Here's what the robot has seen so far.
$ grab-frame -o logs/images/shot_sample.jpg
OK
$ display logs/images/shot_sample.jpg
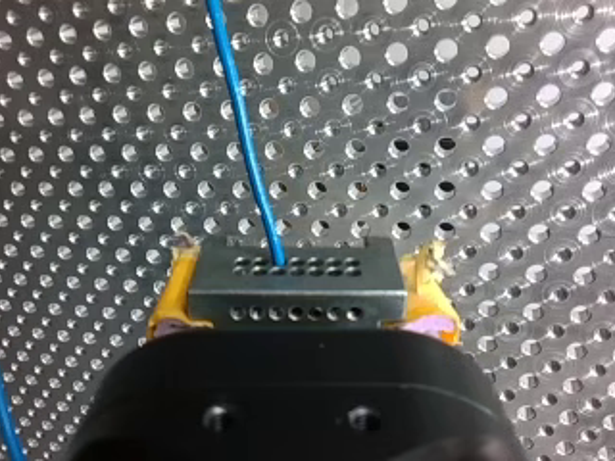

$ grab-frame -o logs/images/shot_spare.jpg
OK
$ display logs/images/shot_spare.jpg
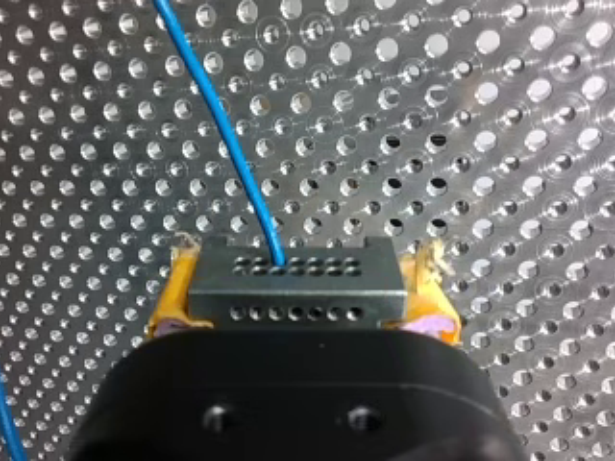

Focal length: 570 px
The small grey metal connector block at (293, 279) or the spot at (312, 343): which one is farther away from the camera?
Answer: the small grey metal connector block at (293, 279)
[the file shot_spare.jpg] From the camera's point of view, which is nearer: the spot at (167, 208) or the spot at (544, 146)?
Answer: the spot at (544, 146)
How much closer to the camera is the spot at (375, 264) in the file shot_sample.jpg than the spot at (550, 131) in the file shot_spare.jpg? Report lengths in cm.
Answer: 11.6 centimetres
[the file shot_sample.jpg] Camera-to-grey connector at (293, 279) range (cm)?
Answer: 11.8 centimetres
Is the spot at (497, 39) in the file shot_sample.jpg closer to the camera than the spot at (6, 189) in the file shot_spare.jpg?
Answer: yes
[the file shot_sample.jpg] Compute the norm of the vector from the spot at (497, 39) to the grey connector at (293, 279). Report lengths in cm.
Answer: 16.2 centimetres
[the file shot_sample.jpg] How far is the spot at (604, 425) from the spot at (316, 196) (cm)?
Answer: 18.3 centimetres
